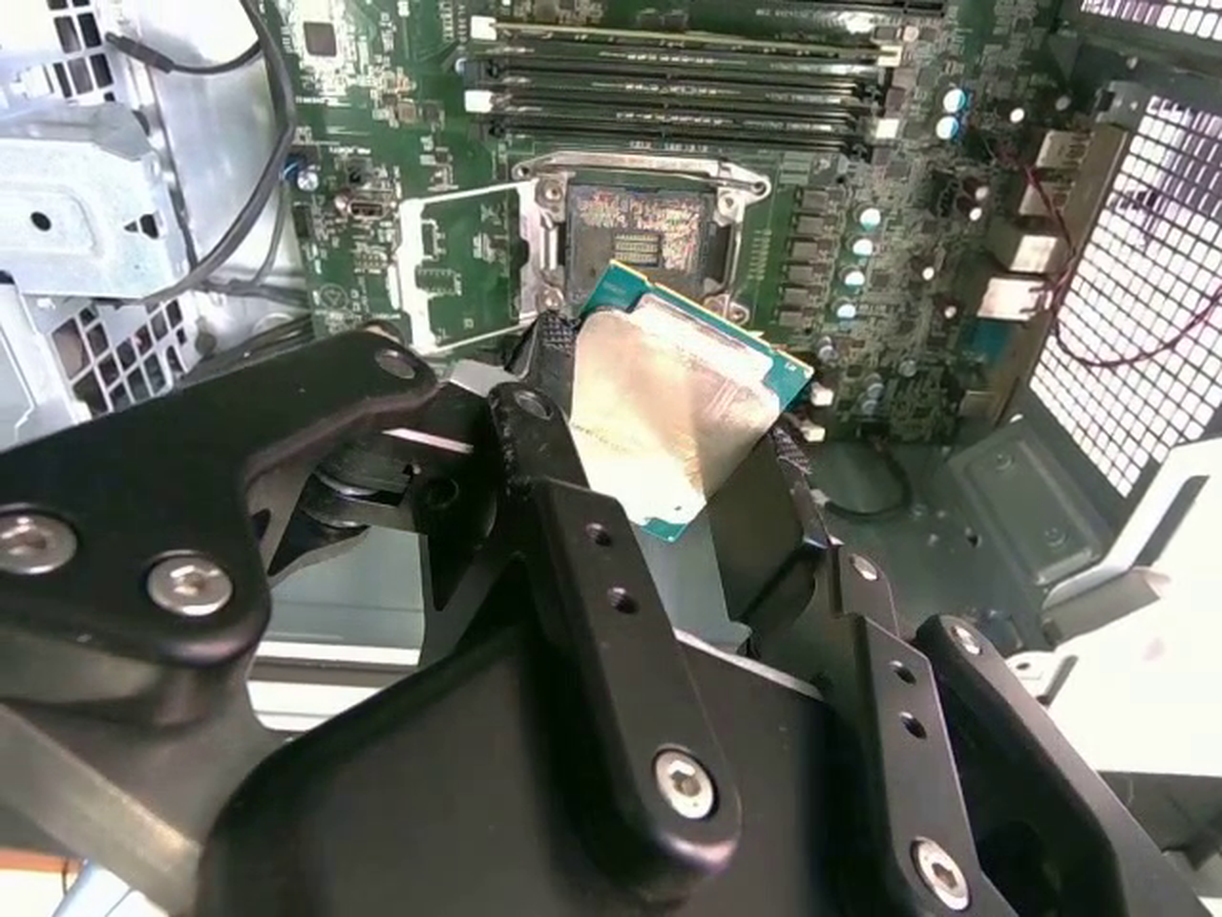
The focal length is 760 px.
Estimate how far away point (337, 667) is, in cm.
24.9
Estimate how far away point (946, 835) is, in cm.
7.1
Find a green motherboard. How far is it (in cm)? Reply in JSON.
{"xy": [787, 161], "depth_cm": 29.5}
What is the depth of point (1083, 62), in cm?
26.5
